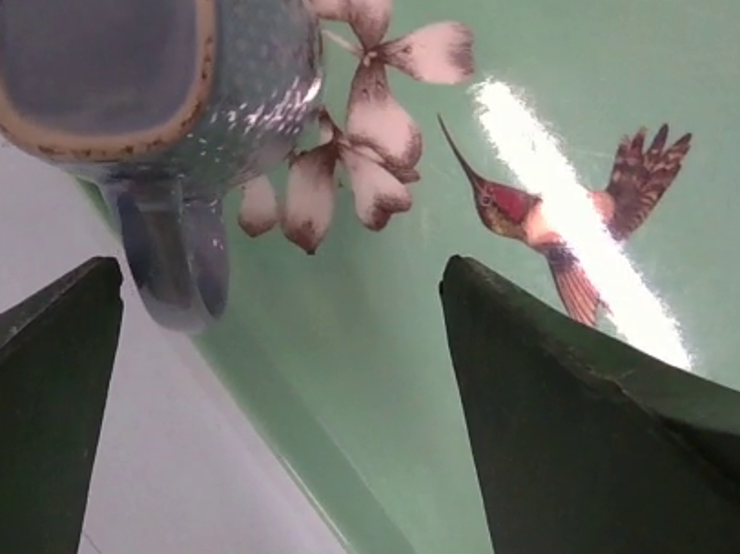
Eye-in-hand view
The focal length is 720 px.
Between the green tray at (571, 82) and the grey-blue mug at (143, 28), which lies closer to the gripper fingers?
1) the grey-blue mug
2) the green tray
1) the grey-blue mug
